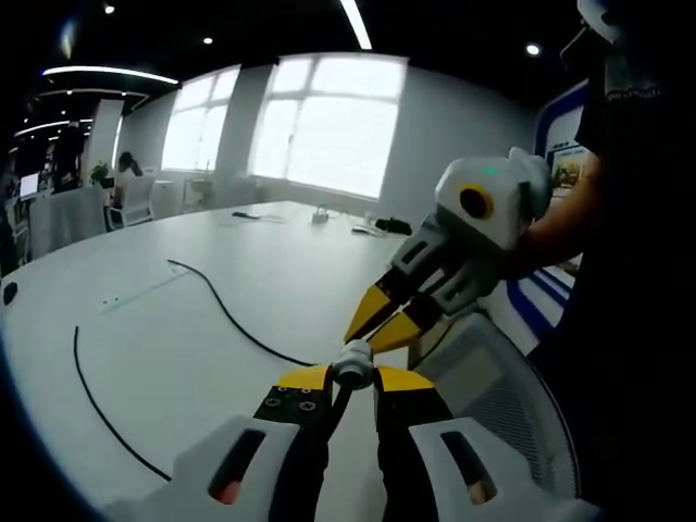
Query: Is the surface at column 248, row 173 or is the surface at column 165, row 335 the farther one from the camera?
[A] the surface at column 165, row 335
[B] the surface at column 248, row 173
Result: B
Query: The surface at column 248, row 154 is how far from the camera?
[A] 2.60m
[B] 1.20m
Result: A
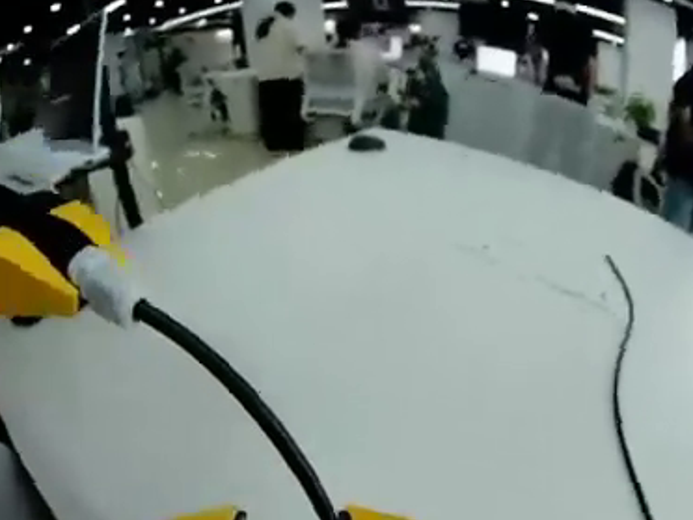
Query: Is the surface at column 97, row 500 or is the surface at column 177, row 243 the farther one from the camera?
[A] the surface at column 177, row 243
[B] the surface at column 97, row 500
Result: A
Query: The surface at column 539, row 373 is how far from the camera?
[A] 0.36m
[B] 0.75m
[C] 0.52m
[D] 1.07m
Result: A
